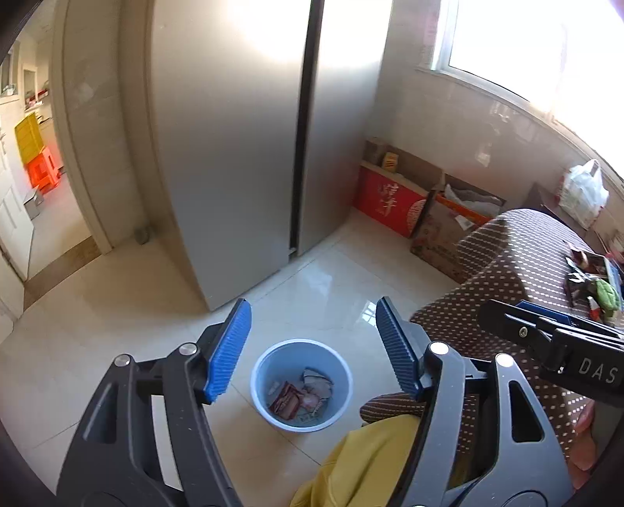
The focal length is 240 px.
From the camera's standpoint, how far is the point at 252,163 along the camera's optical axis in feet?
2.05

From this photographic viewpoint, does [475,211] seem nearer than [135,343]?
No

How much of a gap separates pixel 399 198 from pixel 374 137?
39.3 cm

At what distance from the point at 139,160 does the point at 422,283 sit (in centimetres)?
131.9

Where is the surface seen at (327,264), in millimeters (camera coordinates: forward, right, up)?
(1128, 62, -98)

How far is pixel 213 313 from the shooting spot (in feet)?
2.87

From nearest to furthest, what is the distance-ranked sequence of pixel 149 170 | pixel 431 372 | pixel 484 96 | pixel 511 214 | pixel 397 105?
1. pixel 431 372
2. pixel 511 214
3. pixel 149 170
4. pixel 484 96
5. pixel 397 105

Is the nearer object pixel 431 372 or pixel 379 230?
pixel 431 372

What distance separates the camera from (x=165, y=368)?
0.06m

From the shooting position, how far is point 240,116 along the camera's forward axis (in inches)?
19.81

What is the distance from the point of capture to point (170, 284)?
94.6cm

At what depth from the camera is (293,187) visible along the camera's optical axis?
865 mm

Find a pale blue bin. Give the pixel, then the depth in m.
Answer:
[265,364], 0.547 m

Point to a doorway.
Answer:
[42,175]

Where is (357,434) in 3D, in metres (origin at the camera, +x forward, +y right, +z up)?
(0.286, 0.068, -0.299)

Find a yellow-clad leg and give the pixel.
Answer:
[366, 460]

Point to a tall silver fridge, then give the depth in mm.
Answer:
(233,136), 526 mm

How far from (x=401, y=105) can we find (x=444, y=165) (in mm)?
415

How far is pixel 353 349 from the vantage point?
32.87 inches

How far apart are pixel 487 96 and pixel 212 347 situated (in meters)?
1.37

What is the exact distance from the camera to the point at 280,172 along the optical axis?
2.387 feet
